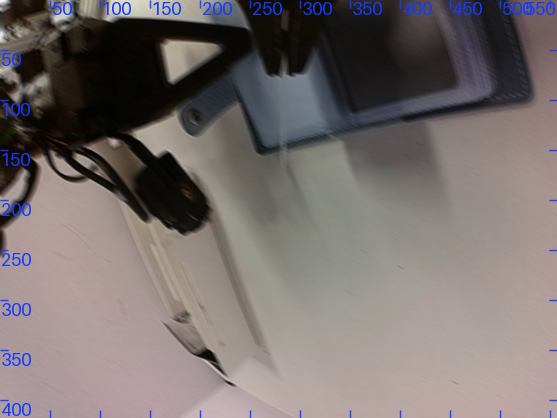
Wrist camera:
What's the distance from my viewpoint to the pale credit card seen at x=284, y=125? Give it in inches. 6.4 inches
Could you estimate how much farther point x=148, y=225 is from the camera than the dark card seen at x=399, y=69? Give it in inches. 8.3 inches
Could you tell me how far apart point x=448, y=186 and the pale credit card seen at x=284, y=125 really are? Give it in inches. 3.7 inches
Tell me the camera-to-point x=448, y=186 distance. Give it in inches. 4.8 inches
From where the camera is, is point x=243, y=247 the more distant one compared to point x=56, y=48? yep
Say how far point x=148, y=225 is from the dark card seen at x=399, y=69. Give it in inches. 11.9 inches
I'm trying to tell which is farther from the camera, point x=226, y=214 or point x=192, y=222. point x=226, y=214
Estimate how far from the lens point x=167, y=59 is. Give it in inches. 9.2 inches
